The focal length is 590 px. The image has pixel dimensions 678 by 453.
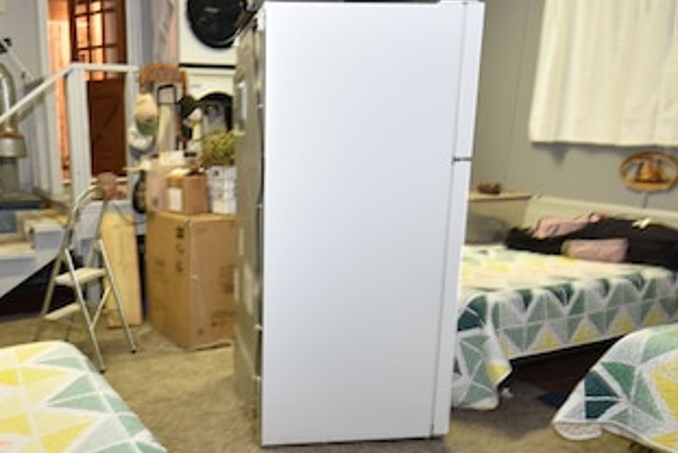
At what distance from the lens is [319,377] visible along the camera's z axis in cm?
237

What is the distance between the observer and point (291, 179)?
87.4 inches

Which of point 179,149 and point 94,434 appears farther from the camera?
point 179,149

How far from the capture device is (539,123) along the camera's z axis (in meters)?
4.47

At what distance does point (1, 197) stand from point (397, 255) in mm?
3432

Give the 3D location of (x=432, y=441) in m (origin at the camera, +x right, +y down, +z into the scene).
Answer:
(0.36, 0.90, 2.56)

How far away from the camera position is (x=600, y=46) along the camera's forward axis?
4117mm

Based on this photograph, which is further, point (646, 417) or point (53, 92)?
point (53, 92)

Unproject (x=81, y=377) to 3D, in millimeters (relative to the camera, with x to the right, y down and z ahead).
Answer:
(-588, 346, 1233)

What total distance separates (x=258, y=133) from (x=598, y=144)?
2792mm

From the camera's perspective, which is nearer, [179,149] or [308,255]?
[308,255]

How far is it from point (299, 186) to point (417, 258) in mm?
554

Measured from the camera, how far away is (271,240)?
2.23 m

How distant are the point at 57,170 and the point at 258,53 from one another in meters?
2.73

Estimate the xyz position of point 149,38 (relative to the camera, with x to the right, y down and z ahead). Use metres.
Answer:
(-1.74, -1.71, 5.13)

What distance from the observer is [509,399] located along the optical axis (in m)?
3.03

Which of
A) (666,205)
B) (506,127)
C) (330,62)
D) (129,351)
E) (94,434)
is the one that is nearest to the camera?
(94,434)

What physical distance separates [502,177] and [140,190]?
109 inches

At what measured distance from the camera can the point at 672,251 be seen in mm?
3654

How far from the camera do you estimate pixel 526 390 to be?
3163mm

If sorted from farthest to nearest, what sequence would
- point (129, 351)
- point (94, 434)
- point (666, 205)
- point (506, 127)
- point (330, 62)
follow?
point (506, 127)
point (666, 205)
point (129, 351)
point (330, 62)
point (94, 434)

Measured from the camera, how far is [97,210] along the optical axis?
374 cm

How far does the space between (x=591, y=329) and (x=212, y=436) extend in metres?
1.93
